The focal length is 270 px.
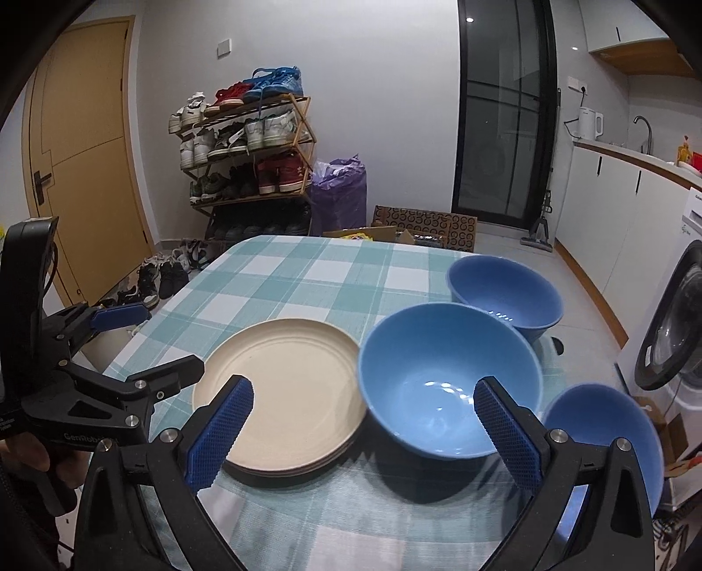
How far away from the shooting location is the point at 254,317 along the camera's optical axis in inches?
15.86

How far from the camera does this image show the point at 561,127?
46.06 inches

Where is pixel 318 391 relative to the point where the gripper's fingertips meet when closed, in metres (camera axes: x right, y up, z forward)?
(-0.052, -0.061, 0.156)

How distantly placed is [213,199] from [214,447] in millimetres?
1353

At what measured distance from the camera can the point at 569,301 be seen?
3.812 ft

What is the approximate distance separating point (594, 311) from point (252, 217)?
1.927 m

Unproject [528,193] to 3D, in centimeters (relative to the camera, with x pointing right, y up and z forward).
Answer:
(120.9, 80.2, 159.0)

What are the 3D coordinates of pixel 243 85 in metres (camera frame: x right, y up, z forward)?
(-0.528, 0.950, 0.798)

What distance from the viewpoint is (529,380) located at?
0.670 ft

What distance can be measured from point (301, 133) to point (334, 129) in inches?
7.23

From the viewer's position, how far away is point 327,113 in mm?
1006

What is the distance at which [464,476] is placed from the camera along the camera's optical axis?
0.208 m

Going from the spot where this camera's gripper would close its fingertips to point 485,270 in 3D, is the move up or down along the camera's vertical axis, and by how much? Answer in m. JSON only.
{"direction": "up", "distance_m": 0.086}

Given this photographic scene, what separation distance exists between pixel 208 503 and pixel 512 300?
477 millimetres

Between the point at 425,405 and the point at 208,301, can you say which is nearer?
the point at 425,405

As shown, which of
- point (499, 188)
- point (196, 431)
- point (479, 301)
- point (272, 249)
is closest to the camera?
point (196, 431)

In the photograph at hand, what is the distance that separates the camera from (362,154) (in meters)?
1.110

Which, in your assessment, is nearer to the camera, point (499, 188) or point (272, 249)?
point (272, 249)

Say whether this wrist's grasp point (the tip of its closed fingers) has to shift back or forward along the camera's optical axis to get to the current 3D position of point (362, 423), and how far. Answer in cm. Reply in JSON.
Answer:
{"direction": "forward", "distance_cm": 9.4}

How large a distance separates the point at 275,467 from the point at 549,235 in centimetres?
221.1

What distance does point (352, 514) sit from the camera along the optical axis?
0.605ft

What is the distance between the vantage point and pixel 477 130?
142.7 cm

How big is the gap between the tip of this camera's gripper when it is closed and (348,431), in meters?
0.130

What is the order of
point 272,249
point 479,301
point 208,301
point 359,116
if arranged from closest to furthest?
point 479,301
point 208,301
point 272,249
point 359,116

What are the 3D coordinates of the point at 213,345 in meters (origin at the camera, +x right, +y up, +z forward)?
(-0.223, -0.062, 0.351)

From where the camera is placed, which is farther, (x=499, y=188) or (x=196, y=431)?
(x=499, y=188)

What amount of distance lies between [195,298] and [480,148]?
6.125 feet
